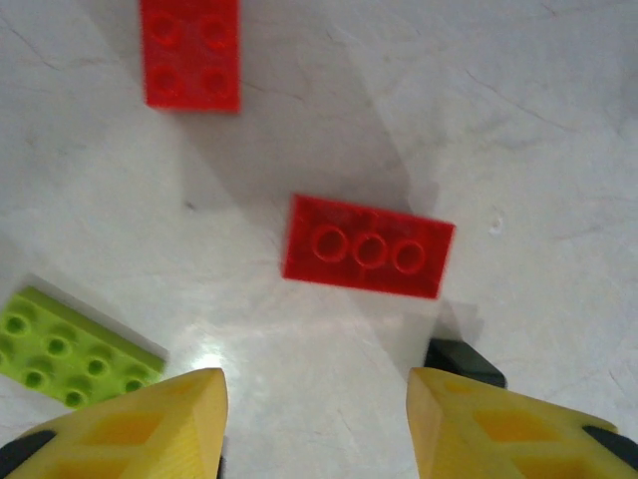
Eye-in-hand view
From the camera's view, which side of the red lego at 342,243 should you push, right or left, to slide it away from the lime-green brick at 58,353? left
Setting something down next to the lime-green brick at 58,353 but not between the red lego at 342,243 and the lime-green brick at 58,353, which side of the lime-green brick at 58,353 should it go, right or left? left
